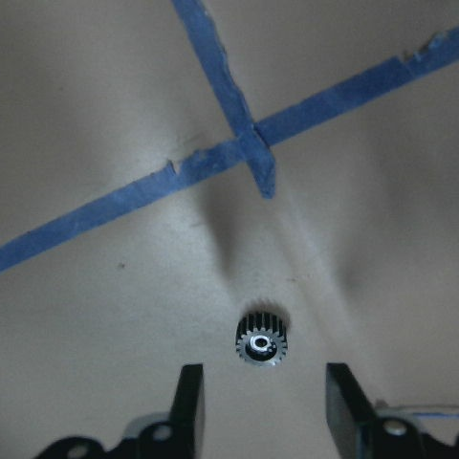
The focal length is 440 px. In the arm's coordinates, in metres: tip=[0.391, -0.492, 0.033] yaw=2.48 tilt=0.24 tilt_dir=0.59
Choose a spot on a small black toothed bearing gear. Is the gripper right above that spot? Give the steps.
Small black toothed bearing gear: at (262, 332)
Spot straight below the gripper: (264, 343)
Offset right in the image ≈ -0.001 m
Offset up in the image ≈ 0.007 m
Image right, in the arm's axes = (cos(yaw), sin(yaw)) = (cos(2.48), sin(2.48)) = (-0.789, 0.614)
Image up, in the arm's axes = (-sin(yaw), cos(yaw)) = (-0.614, -0.789)
Move = offset right · image right + offset up · image up = -0.001 · (-0.789, 0.614) + 0.007 · (-0.614, -0.789) = (-0.004, -0.006) m
Goal = tip + move = (0.391, -0.492) + (-0.004, -0.006) = (0.387, -0.498) m
Distance to move = √((-0.004)² + (-0.006)²) = 0.007 m
Lined up (within 0.02 m)? 0.007 < 0.02, so yes
